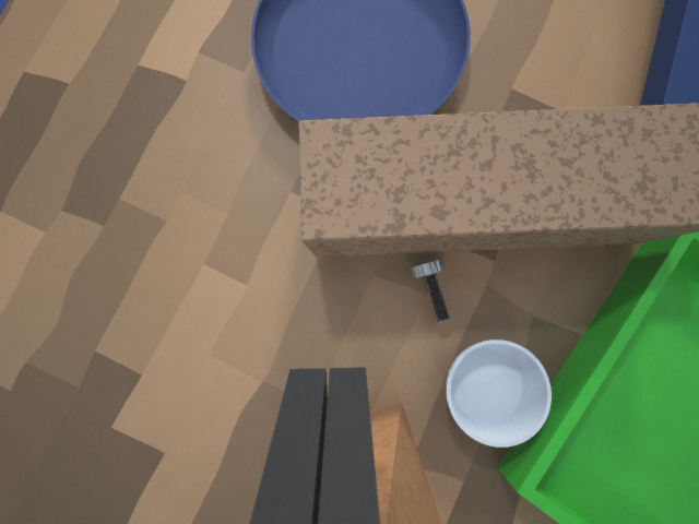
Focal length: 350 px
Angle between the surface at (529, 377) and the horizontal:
70 degrees
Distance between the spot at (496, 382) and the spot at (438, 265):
77 mm
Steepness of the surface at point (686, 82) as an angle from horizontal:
8 degrees
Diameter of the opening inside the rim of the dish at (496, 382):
52 mm
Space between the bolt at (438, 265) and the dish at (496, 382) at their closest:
18 mm
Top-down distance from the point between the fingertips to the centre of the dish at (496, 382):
89 mm
